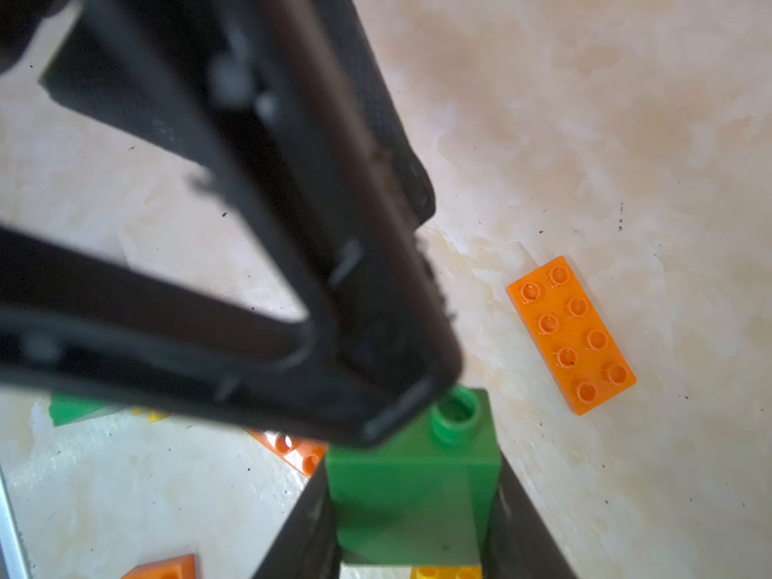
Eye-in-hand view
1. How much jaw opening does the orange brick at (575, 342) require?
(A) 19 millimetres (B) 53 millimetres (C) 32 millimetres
C
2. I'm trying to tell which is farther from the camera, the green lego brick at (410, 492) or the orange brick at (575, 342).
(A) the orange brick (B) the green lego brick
A
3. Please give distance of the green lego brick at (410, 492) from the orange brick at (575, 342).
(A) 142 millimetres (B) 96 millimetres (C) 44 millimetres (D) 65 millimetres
A
